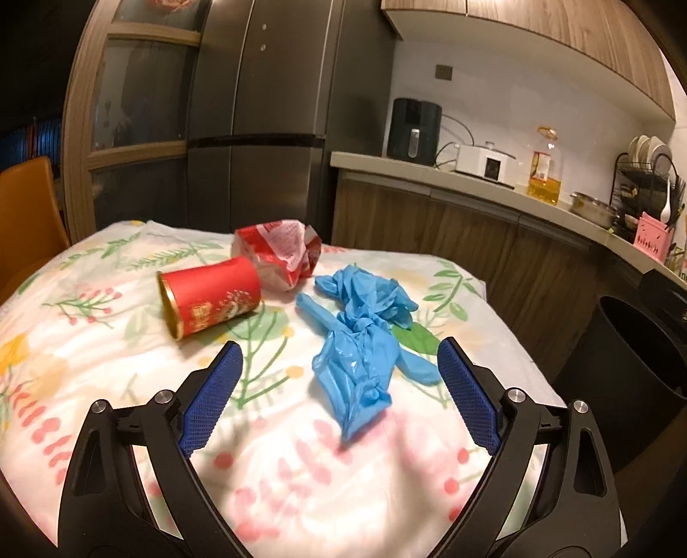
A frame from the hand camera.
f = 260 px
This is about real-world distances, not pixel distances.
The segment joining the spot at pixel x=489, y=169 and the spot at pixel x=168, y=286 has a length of 102 centimetres.
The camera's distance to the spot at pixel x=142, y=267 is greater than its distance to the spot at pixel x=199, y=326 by 10 centimetres.
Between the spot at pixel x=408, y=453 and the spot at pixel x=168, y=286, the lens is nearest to the spot at pixel x=408, y=453.
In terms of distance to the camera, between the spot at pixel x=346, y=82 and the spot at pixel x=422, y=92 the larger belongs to the spot at pixel x=422, y=92.
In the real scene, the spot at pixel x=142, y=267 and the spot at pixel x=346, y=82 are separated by 84 centimetres, point to point.
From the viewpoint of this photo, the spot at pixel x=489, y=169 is 80 centimetres away.
